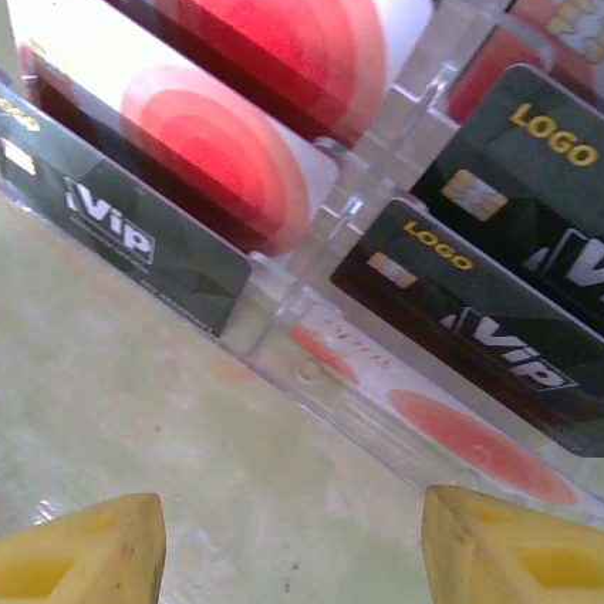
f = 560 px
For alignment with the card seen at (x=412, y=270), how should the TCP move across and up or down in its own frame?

2.7 cm right and 2.6 cm up

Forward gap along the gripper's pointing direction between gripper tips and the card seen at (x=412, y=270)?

4.6 cm

